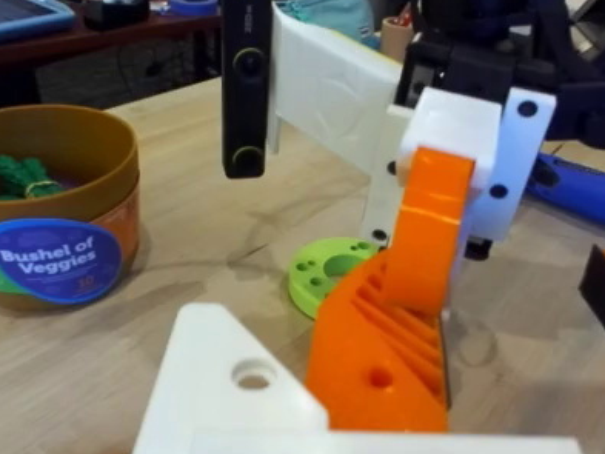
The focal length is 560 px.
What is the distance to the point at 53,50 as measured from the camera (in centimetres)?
114.2

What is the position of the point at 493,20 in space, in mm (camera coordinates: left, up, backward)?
(-91, 98, -265)

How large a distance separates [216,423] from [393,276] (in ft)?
0.255

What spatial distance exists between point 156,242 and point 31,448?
7.52 inches

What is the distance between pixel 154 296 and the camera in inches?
16.14

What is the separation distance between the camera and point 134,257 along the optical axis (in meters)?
0.419

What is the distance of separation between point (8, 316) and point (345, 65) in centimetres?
28.4

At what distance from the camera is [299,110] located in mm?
303

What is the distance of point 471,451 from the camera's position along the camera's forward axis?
0.081 m

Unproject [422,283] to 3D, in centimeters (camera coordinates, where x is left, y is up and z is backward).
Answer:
(-3.4, -1.6, -15.5)

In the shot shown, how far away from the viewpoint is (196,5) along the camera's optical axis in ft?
4.350

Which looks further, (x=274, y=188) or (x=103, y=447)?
(x=274, y=188)

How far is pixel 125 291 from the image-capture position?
1.349 ft

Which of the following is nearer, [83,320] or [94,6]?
[83,320]

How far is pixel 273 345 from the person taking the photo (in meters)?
0.377

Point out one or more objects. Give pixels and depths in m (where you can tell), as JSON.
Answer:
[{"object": "orange wedge", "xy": [377, 340]}, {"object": "green ring", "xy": [328, 271]}, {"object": "bucket", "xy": [31, 202], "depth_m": 0.324}]

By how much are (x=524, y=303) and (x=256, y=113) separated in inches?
9.98

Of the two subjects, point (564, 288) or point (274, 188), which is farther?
point (274, 188)
